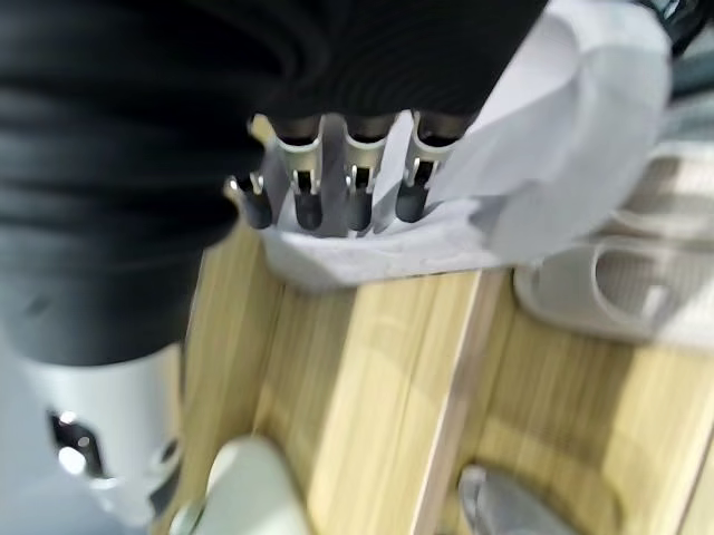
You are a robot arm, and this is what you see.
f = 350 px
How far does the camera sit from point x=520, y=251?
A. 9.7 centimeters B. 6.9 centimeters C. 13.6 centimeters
C. 13.6 centimeters
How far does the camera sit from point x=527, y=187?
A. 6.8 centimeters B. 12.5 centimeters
B. 12.5 centimeters
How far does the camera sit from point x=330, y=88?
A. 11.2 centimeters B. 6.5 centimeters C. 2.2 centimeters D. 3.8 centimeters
B. 6.5 centimeters
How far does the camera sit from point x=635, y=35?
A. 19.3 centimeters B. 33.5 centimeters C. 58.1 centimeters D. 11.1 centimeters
D. 11.1 centimeters
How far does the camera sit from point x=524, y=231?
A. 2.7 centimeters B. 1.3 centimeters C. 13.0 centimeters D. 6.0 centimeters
C. 13.0 centimeters
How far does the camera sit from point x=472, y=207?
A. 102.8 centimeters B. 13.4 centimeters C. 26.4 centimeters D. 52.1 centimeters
B. 13.4 centimeters
